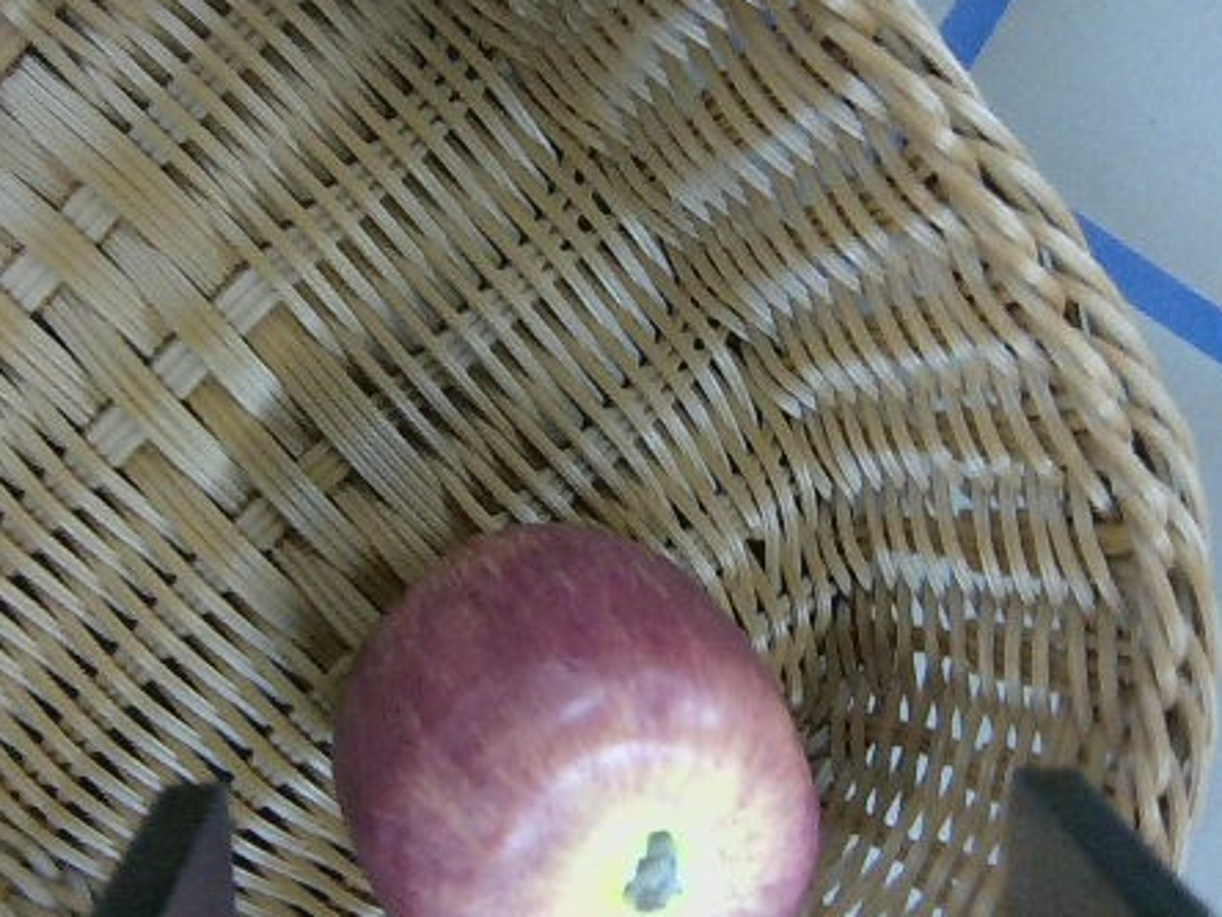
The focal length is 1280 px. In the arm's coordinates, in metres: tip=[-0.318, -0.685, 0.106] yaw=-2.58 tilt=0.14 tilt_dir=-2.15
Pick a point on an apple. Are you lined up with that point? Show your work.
Apple: at (576, 791)
Where the gripper would land: (572, 724)
Error right in the image ≈ 0.000 m
Error up in the image ≈ -0.009 m
Image right, in the arm's axes = (cos(yaw), sin(yaw)) = (cos(-2.58), sin(-2.58)) = (-0.846, -0.533)
Image up, in the arm's axes = (-sin(yaw), cos(yaw)) = (0.533, -0.846)
Move = error right × image right + error up × image up = 0.000 × (-0.846, -0.533) + (-0.009) × (0.533, -0.846) = (-0.005, 0.008) m
Target = tip + move = (-0.318, -0.685) + (-0.005, 0.008) = (-0.323, -0.677) m
Distance to move = √((-0.005)² + 0.008²) = 0.009 m
Lined up (within 0.02 m)? 0.009 < 0.02, so yes
